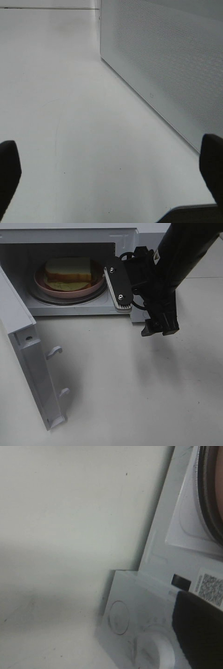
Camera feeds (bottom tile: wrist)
For the fingers to line up with the white knob located at (155, 650), the hand should shift 6.0 centimeters to the right.
The distance separating the QR sticker located at (214, 587) from the fingertips is 11.6 centimeters.
The gripper, to aim squarely at the white knob located at (155, 650), must move in the image down.
Only counting the approach direction, the white knob located at (155, 650) is forward of the fingertip plane by 5.1 centimeters.
